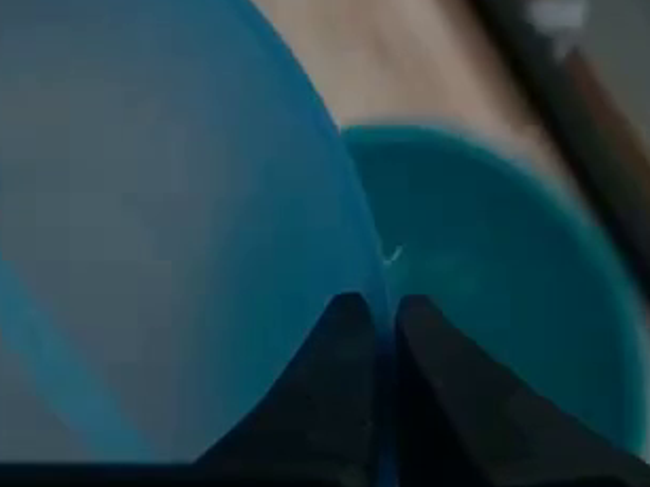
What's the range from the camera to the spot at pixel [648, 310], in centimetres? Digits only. 33.0
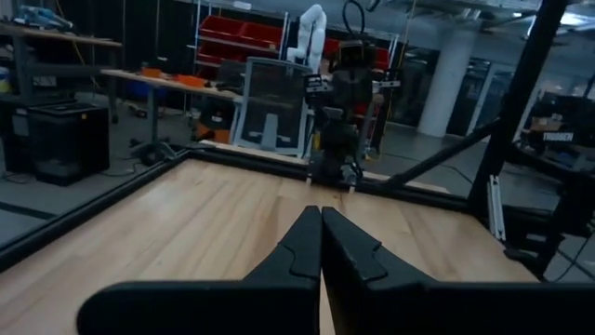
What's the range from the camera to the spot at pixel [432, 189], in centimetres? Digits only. 83.5
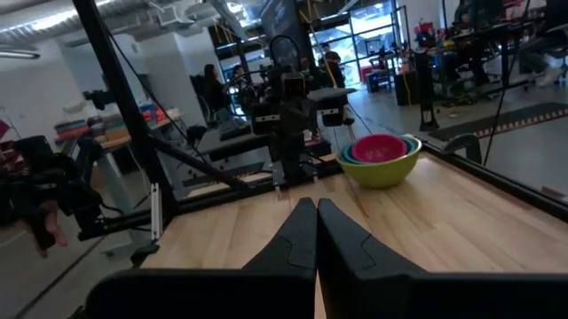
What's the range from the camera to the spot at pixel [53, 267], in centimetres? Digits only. 247.1
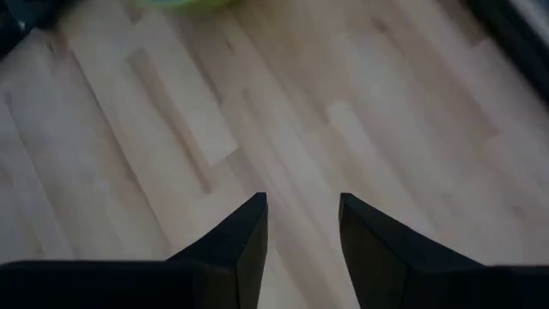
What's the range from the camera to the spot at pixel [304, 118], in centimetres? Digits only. 28.7
